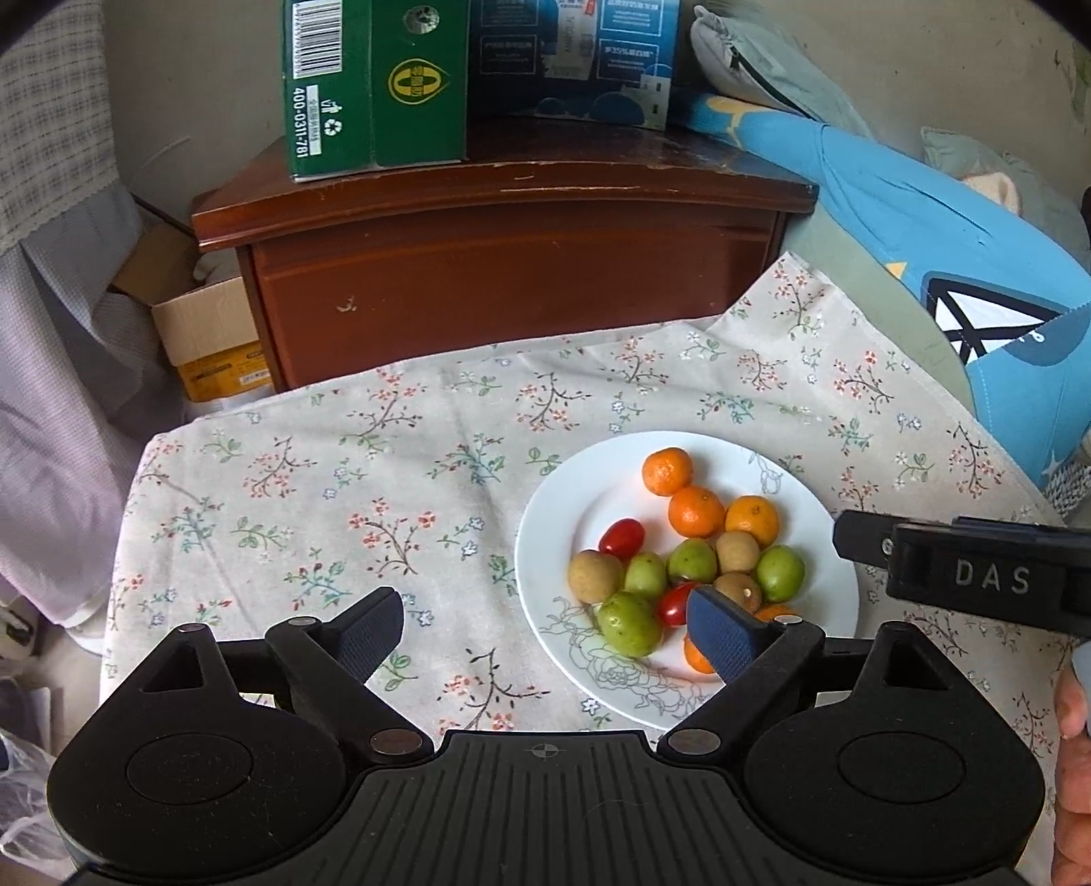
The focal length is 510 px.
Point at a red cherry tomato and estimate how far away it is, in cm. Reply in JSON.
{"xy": [672, 604], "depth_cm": 23.9}
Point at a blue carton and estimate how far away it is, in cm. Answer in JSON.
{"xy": [573, 60], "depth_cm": 42.0}
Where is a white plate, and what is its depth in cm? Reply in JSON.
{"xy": [596, 487], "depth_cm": 31.5}
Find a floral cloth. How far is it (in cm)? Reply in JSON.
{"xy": [403, 475], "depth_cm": 32.3}
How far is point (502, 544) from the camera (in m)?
0.292
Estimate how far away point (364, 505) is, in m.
0.307
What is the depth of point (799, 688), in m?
0.079
